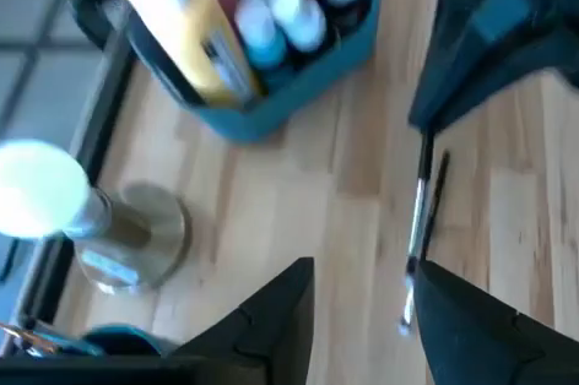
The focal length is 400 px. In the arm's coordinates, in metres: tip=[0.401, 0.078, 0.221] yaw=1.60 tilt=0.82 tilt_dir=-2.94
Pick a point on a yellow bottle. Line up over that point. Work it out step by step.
Yellow bottle: pixel (182, 15)
Where the gripper would land: (395, 362)
Error right in the image ~ -0.112 m
Error up in the image ~ 0.191 m
Image right, in the arm's axes = (cos(yaw), sin(yaw)) = (cos(1.60), sin(1.60)) = (-0.029, 1.000)
Image up, in the arm's axes = (-sin(yaw), cos(yaw)) = (-1.000, -0.029)
Move = error right * image right + error up * image up = -0.112 * (-0.029, 1.000) + 0.191 * (-1.000, -0.029) = (-0.188, -0.118) m
Target = tip + move = (0.401, 0.078) + (-0.188, -0.118) = (0.213, -0.040) m
Distance to move = sqrt((-0.188)**2 + (-0.118)**2) = 0.222 m
Lined up before moving (within 0.02 m)? 0.222 >= 0.02, so no
